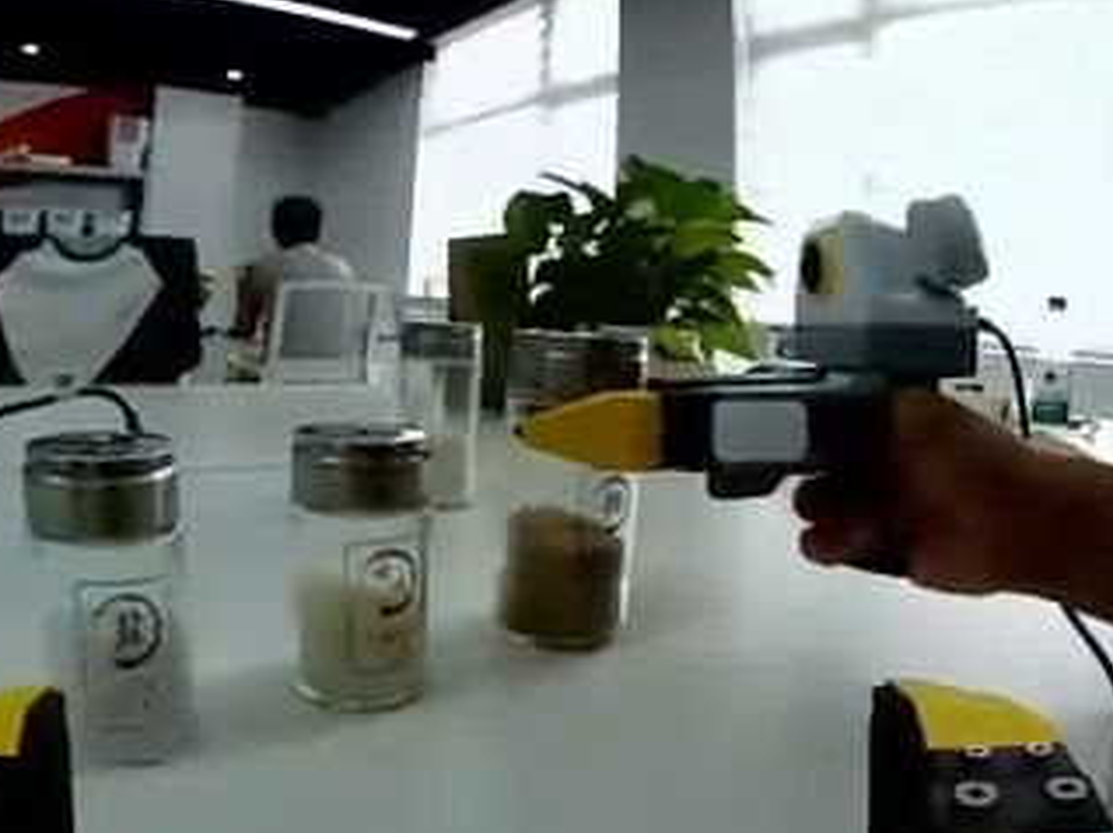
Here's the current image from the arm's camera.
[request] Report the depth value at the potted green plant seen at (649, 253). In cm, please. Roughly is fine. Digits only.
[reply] 92
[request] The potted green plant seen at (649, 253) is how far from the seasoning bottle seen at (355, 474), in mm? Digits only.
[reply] 776
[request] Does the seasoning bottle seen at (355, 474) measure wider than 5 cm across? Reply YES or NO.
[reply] NO
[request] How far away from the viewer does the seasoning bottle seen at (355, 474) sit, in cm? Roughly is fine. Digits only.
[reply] 21
